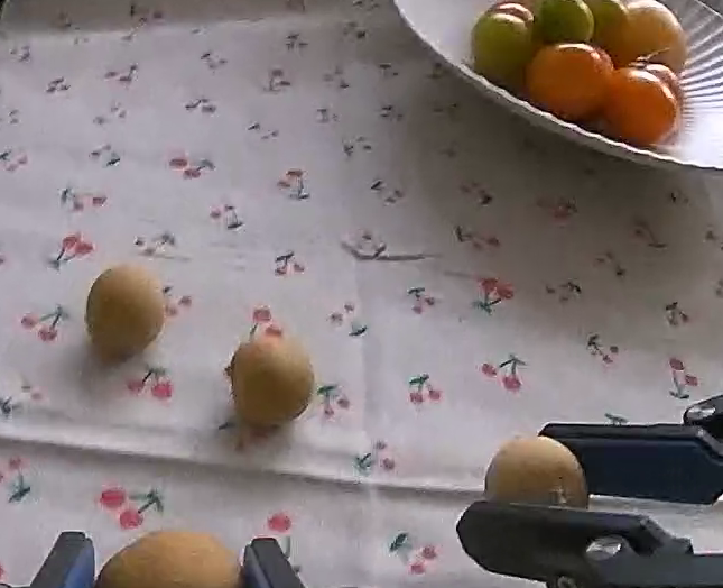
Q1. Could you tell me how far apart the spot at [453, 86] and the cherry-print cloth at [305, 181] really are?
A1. The distance is about 4.6 inches.

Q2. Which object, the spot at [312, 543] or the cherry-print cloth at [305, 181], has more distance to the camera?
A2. The more distant is the cherry-print cloth at [305, 181].

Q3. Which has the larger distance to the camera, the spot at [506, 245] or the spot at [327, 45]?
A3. That would be the spot at [327, 45].

